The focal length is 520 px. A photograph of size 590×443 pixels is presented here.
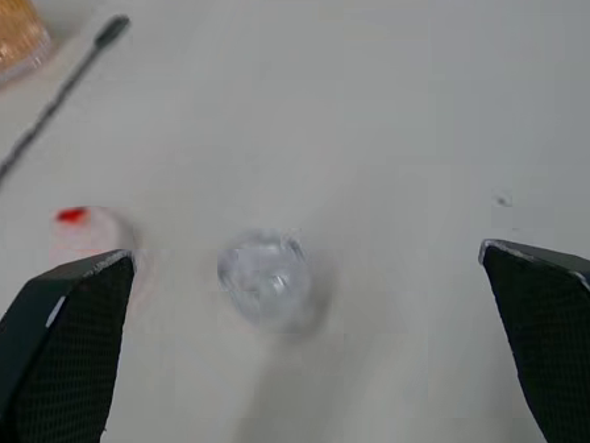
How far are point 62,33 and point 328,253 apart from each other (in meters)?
0.25

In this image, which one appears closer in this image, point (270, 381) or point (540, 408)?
point (540, 408)

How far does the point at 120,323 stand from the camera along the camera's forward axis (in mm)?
94

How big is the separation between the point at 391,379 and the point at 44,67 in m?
0.27

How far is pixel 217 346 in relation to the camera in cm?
16.7

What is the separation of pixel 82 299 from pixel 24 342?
1.3cm

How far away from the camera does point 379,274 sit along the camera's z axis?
17.6 centimetres

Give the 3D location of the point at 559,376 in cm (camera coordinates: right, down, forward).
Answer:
(4.0, 2.3, 8.0)

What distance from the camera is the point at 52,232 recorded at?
21.2 cm

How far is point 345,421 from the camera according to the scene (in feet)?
0.49

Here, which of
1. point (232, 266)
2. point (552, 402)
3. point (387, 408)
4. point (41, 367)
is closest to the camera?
point (41, 367)

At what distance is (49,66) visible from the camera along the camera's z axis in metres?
0.30

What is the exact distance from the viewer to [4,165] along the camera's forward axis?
0.24m

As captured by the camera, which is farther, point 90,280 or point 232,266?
point 232,266

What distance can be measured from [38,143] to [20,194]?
0.04 m

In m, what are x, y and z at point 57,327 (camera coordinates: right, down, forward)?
(-0.030, 0.014, 0.064)

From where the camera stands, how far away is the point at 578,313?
0.07 meters

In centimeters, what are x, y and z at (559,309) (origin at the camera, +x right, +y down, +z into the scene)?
(3.9, 1.3, 7.9)

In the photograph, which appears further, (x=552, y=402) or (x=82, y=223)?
(x=82, y=223)

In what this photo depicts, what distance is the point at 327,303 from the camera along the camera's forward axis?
0.17 m

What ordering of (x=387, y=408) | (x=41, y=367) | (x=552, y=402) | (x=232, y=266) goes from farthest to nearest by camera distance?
1. (x=232, y=266)
2. (x=387, y=408)
3. (x=552, y=402)
4. (x=41, y=367)

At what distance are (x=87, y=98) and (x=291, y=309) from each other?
7.10 inches

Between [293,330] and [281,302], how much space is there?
0.035ft
